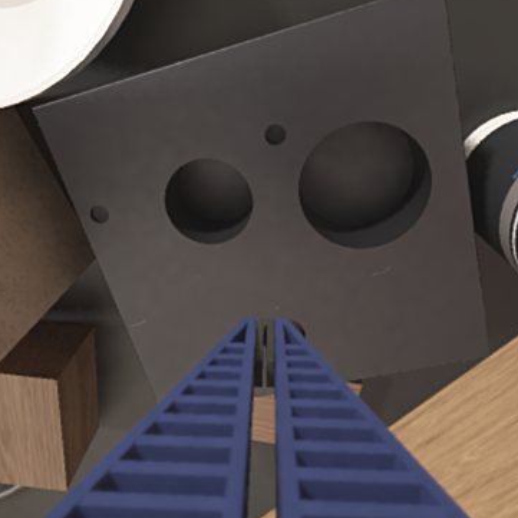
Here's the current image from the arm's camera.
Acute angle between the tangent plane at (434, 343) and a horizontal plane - 0 degrees
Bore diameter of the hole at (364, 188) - 0.05 m
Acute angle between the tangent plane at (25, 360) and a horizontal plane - 90 degrees
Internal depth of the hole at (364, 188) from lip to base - 0.03 m
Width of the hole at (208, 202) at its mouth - 0.04 m
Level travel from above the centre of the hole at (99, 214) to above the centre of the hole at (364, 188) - 0.11 m
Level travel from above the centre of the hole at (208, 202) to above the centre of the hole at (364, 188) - 0.06 m
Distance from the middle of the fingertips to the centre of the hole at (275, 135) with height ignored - 0.05 m
